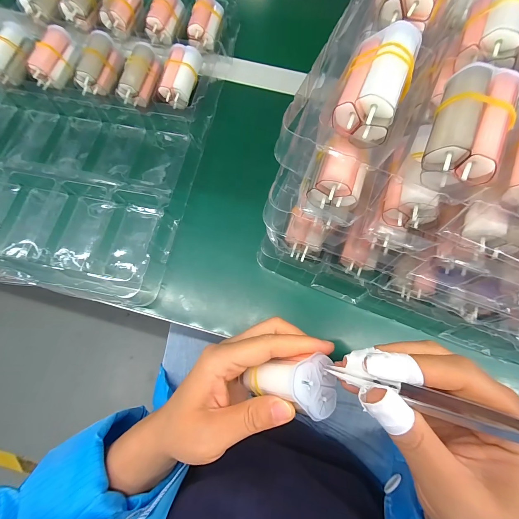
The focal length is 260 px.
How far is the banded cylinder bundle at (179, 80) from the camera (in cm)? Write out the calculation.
Opposite edges: (191, 46), (173, 108)
True size ≈ 7.3 cm
Apparent size = √((191 − 173)² + (108 − 46)²) = 65 px
Depth = focal length × true size / apparent size = 260 × 7.3 / 65 = 29.2 cm
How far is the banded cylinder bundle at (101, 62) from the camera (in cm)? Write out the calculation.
Opposite edges: (106, 33), (83, 94)
True size ≈ 7.5 cm
Apparent size = √((106 − 83)² + (94 − 33)²) = 65 px
Depth = focal length × true size / apparent size = 260 × 7.5 / 65 = 30.0 cm
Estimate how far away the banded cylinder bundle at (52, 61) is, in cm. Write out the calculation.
Opposite edges: (66, 31), (40, 86)
True size ≈ 7.1 cm
Apparent size = √((66 − 40)² + (86 − 31)²) = 61 px
Depth = focal length × true size / apparent size = 260 × 7.1 / 61 = 30.3 cm
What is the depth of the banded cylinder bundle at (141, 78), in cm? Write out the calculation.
Opposite edges: (147, 43), (126, 103)
True size ≈ 7.3 cm
Apparent size = √((147 − 126)² + (103 − 43)²) = 64 px
Depth = focal length × true size / apparent size = 260 × 7.3 / 64 = 29.7 cm
